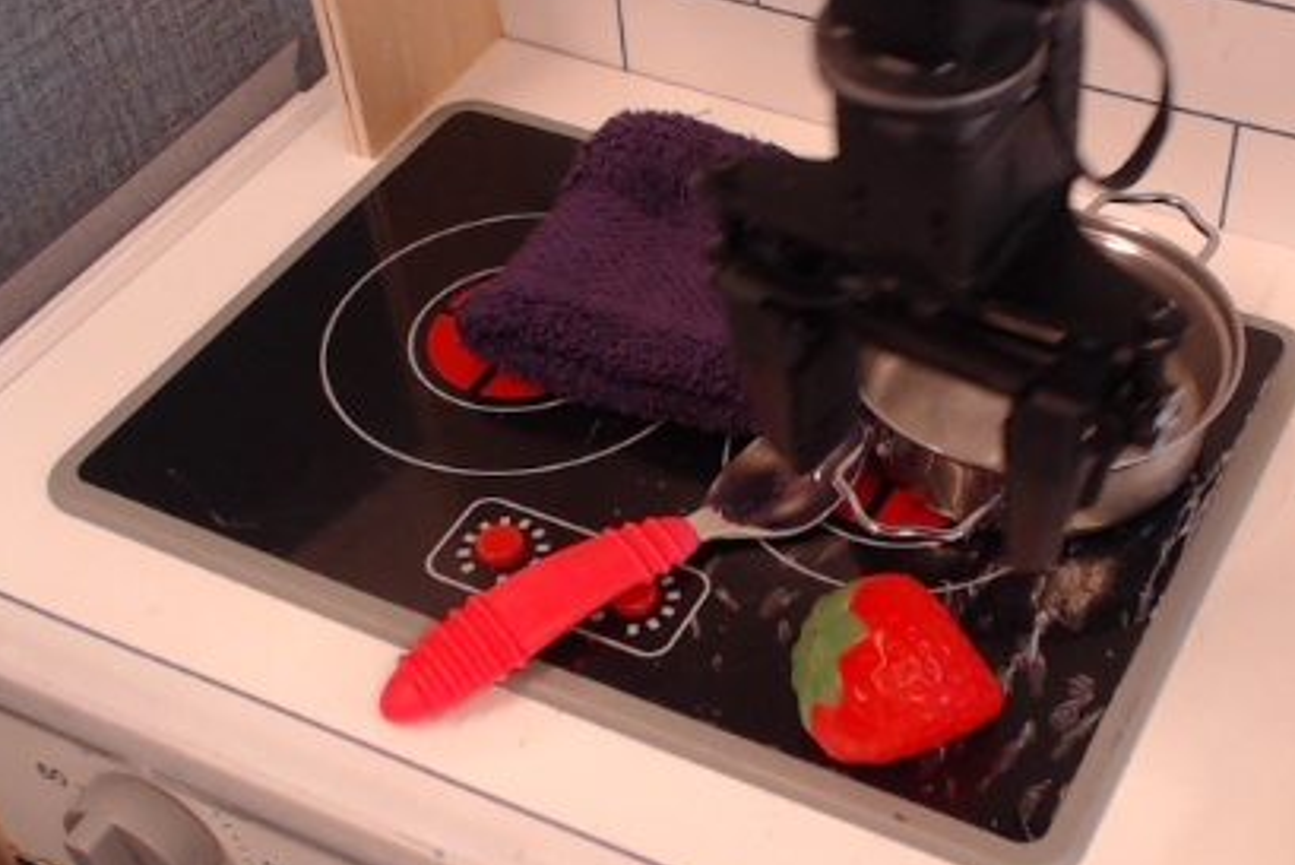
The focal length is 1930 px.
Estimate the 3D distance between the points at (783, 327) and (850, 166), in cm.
4.7
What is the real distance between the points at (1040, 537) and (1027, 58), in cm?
10.0
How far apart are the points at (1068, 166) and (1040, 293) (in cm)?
3.6
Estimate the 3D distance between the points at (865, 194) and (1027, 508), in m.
0.071
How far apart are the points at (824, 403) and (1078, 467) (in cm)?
7.1
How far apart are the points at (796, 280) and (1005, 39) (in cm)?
7.7
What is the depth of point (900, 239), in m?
0.353
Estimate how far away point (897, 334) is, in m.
0.380
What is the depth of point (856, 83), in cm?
32.2
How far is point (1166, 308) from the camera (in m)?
0.348
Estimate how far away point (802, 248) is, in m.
0.388
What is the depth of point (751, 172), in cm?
38.2
